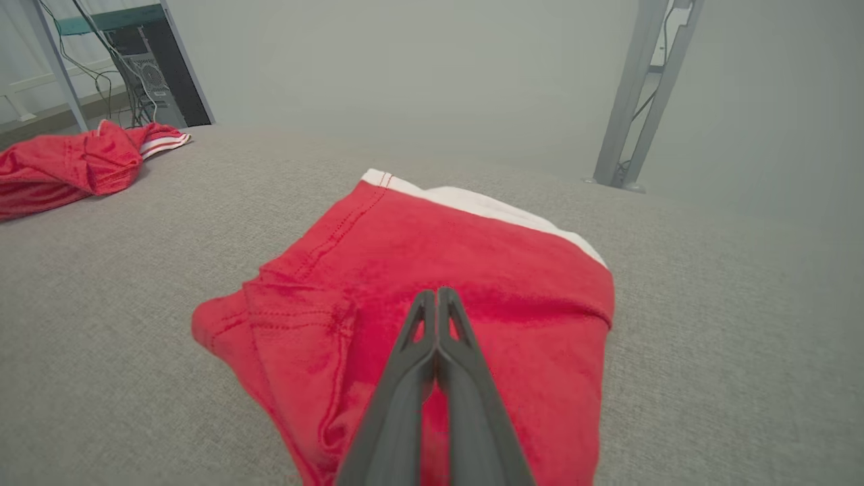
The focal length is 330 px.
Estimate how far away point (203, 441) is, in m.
0.14
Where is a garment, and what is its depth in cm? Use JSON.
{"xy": [301, 329], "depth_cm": 12.4}
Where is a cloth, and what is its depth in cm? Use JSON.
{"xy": [58, 167], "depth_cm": 29.1}
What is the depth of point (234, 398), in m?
0.15
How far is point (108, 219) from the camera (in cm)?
27.7
